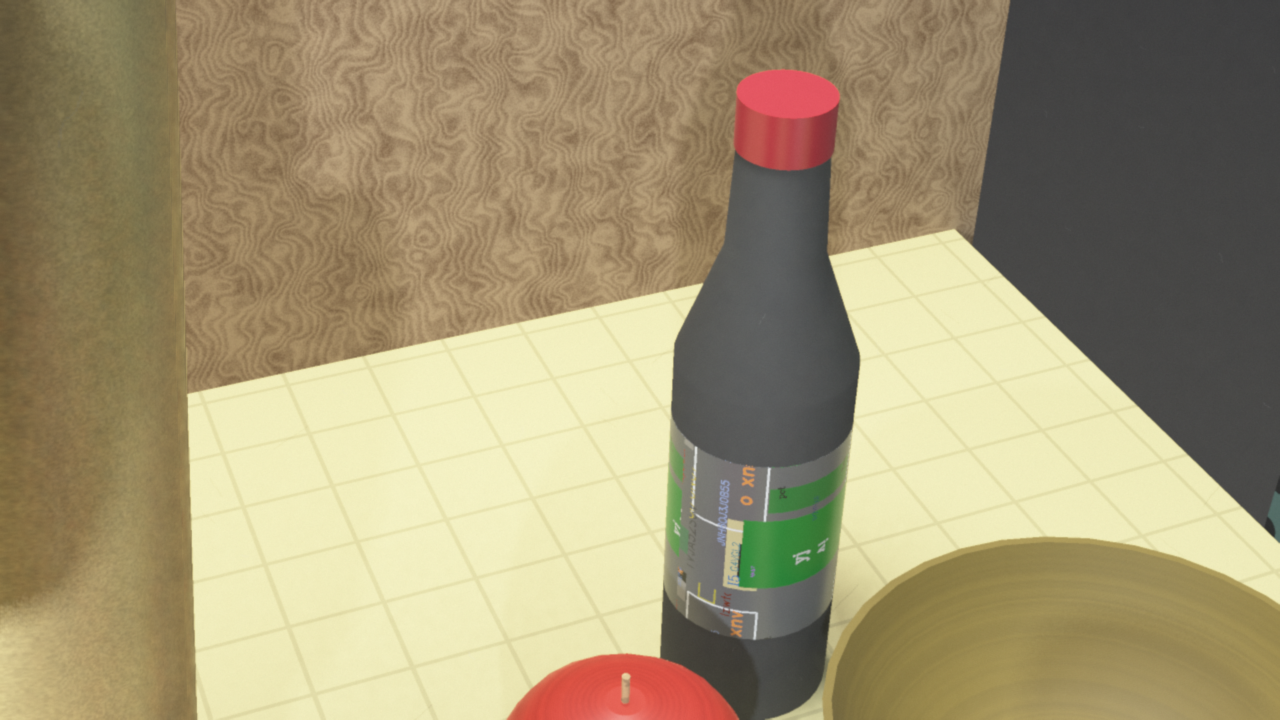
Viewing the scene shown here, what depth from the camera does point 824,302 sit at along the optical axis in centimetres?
56.5

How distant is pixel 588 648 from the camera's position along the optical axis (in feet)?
2.218

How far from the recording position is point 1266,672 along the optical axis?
0.629 metres

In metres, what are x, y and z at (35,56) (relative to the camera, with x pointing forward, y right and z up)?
(0.295, -0.097, 0.048)

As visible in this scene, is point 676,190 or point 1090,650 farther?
point 676,190

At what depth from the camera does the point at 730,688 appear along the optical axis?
2.101 ft

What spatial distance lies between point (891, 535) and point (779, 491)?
156 millimetres

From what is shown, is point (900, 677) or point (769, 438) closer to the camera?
point (769, 438)

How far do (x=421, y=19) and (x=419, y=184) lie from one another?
0.247 feet

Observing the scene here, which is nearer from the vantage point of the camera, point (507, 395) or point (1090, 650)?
point (1090, 650)

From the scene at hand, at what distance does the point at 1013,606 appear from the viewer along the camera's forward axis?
655 mm

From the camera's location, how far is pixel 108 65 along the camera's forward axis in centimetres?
30.5

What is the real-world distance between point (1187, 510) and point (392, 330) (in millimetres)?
346

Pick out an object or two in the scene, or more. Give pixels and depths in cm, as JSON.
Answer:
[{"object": "bottle", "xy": [762, 417], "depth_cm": 57.0}]

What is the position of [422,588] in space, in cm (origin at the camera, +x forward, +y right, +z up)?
(69.9, -8.2, -8.6)

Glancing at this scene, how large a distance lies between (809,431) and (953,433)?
0.224 metres

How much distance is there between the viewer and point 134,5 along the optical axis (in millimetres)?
308

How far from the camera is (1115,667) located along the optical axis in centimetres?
65.2
